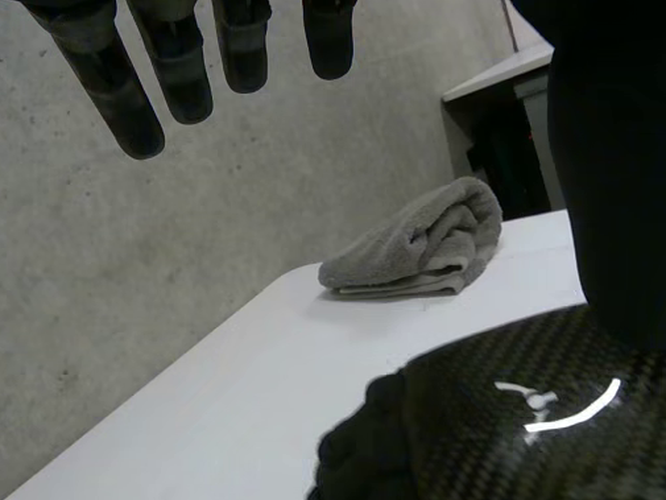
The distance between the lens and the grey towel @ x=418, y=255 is 57 cm.
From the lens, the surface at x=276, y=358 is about 61 cm away.
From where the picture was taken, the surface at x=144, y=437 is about 55 cm away.
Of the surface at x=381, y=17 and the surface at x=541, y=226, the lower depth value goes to the surface at x=541, y=226.
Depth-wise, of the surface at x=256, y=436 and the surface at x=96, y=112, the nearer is the surface at x=256, y=436.
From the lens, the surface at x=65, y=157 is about 69 cm away.
